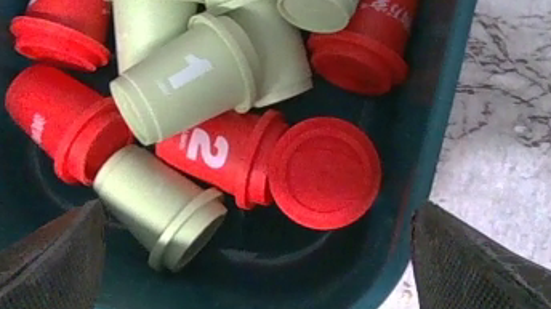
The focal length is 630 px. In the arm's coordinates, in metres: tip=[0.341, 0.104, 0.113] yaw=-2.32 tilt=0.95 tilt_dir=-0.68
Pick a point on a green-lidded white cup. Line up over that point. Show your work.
Green-lidded white cup: pixel (164, 208)
Where the gripper would land: (275, 211)
Offset right in the image: about -0.036 m
Offset up in the image: about 0.002 m
Image right, in the arm's axes = (cos(yaw), sin(yaw)) = (cos(-2.32), sin(-2.32)) = (-0.681, -0.732)
Image up, in the arm's axes = (-sin(yaw), cos(yaw)) = (0.732, -0.681)
Move = offset right * image right + offset up * image up = -0.036 * (-0.681, -0.732) + 0.002 * (0.732, -0.681) = (0.026, 0.025) m
New position = tip + move = (0.341, 0.104) + (0.026, 0.025) = (0.367, 0.129) m
Length of the move = sqrt(0.026^2 + 0.025^2) = 0.036 m
Lined up already (within 0.02 m)? 0.036 >= 0.02, so no
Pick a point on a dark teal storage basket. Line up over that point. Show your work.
Dark teal storage basket: pixel (274, 288)
Where the gripper would land: (275, 211)
Offset right in the image: about 0.000 m
Offset up in the image: about -0.027 m
Image right, in the arm's axes = (cos(yaw), sin(yaw)) = (cos(-2.32), sin(-2.32)) = (-0.681, -0.732)
Image up, in the arm's axes = (-sin(yaw), cos(yaw)) = (0.732, -0.681)
Move = offset right * image right + offset up * image up = 0.000 * (-0.681, -0.732) + (-0.027) * (0.732, -0.681) = (-0.020, 0.018) m
New position = tip + move = (0.341, 0.104) + (-0.020, 0.018) = (0.321, 0.122) m
Length of the move = sqrt((-0.020)^2 + 0.018^2) = 0.027 m
Lined up already (within 0.02 m)? 0.027 >= 0.02, so no
